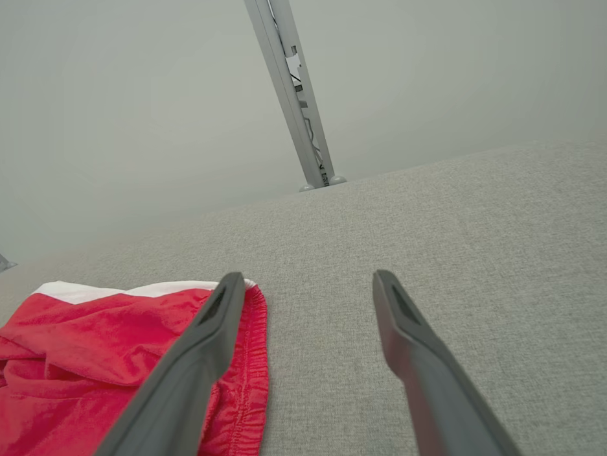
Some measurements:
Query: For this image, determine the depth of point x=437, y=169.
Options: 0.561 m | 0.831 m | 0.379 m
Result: 0.379 m
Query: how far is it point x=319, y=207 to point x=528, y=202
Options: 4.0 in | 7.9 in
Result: 7.9 in
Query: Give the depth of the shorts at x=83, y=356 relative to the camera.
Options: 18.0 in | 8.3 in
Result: 8.3 in
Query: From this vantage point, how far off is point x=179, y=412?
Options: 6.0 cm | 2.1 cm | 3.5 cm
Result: 6.0 cm
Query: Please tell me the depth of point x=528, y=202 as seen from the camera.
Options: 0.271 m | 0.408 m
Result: 0.271 m
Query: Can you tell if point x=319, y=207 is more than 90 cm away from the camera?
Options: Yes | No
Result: No
